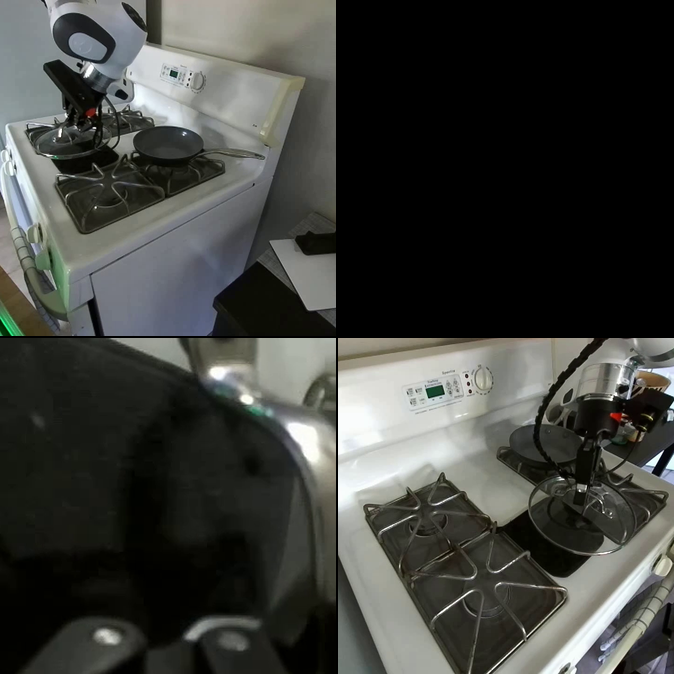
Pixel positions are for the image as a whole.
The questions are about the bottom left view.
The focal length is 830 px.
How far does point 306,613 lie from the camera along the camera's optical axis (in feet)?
0.475

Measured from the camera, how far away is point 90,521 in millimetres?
246

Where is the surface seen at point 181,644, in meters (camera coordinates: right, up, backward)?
(0.002, -0.021, -0.123)

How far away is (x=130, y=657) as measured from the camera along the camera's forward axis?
0.119 metres

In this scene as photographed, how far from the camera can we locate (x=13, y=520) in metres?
0.235

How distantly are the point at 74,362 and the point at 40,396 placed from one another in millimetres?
15

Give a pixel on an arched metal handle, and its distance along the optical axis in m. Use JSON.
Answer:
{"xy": [330, 482], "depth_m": 0.143}

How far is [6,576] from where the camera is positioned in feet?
0.771

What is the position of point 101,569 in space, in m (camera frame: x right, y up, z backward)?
(-0.020, -0.019, -0.247)

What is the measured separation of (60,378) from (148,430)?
0.031 meters

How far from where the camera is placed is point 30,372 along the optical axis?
0.772 ft

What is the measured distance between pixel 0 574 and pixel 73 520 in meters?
0.026

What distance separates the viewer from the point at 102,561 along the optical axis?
0.247 m

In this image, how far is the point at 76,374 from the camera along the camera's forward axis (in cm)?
24.2
